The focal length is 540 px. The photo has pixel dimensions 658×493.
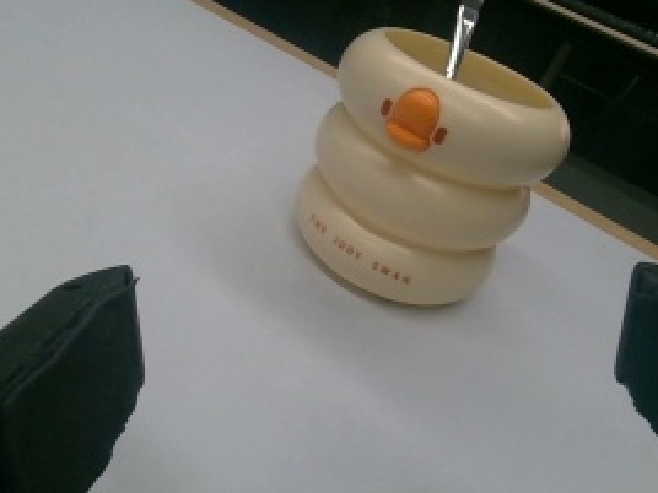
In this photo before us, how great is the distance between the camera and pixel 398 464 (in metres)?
0.178

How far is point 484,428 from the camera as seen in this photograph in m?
0.204

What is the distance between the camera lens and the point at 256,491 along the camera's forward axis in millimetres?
154

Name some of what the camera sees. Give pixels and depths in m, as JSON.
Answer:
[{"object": "holder", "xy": [435, 168], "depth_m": 0.202}]

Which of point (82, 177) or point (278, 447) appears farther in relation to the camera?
point (82, 177)

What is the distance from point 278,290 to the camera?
0.228 m

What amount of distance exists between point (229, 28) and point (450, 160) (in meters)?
0.387

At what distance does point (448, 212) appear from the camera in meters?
0.211

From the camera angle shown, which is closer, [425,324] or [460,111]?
[460,111]

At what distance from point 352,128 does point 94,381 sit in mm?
166

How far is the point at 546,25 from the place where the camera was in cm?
103.7

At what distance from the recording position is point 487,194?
212 mm

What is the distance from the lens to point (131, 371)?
84 mm

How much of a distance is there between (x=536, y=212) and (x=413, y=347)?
0.216 meters

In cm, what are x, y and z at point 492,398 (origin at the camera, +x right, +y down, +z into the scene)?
(6.7, 6.3, 21.8)

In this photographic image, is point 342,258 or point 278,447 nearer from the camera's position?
point 278,447

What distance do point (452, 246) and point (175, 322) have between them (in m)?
0.114

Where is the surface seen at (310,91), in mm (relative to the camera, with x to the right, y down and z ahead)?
(-15, -127, 440)
